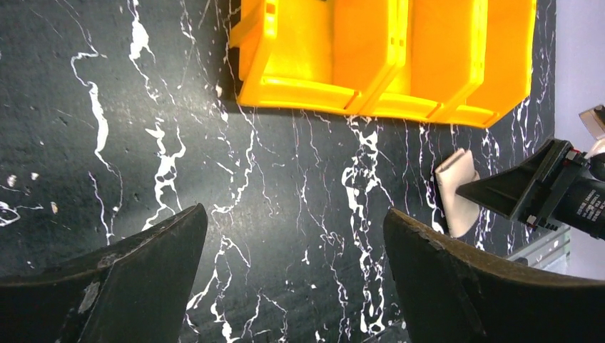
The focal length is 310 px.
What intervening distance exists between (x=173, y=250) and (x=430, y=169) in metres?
0.380

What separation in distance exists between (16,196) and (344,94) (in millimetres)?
254

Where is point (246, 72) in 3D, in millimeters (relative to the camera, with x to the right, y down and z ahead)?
(-37, -75, 227)

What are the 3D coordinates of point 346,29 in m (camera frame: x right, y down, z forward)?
(0.048, -0.140, 0.298)

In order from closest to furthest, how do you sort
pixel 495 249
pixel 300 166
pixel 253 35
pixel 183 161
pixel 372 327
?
1. pixel 253 35
2. pixel 183 161
3. pixel 300 166
4. pixel 372 327
5. pixel 495 249

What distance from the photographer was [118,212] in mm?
231

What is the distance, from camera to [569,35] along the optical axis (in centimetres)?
59.3

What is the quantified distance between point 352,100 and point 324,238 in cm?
14.6

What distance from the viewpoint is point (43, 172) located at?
0.676 ft

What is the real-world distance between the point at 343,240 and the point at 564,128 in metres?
0.585

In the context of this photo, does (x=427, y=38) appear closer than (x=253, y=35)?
No

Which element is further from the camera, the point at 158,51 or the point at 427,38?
the point at 427,38

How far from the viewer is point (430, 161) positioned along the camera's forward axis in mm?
413

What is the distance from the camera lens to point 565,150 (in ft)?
1.054

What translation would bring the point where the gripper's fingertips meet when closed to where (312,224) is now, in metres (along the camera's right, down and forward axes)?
(0.019, 0.035, 0.173)

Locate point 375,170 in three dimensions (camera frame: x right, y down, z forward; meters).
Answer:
(0.092, -0.005, 0.363)

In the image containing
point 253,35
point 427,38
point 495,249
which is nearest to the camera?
point 253,35

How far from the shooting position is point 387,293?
0.389 metres

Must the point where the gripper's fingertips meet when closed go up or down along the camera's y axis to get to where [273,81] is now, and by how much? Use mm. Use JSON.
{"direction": "up", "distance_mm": 90}

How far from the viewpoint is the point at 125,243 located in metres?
0.095

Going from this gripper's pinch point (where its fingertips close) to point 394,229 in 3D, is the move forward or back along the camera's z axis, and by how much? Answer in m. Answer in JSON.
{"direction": "back", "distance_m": 0.020}

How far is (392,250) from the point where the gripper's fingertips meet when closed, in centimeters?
4.9

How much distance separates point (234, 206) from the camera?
27.7 centimetres

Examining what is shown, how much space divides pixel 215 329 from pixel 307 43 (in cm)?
28.2

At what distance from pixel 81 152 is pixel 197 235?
0.464 feet

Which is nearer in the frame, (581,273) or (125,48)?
(125,48)

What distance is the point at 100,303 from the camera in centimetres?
7.0
